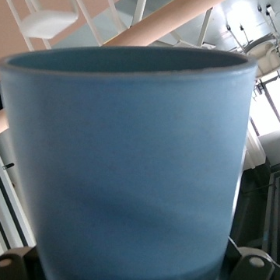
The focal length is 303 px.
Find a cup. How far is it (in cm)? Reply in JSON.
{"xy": [128, 176], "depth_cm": 6.9}
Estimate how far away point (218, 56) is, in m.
0.111
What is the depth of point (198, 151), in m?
0.071
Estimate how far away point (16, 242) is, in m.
0.603
